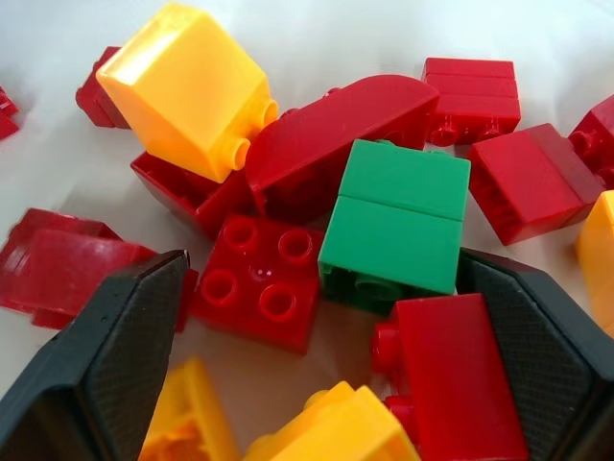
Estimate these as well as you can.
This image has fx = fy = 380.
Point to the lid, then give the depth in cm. No lid in view
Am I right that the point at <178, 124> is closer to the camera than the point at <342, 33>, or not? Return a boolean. True
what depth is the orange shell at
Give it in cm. Not in this picture
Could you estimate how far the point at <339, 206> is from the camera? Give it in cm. 9.3
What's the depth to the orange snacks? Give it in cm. No orange snacks in this image
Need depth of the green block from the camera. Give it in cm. 9.0
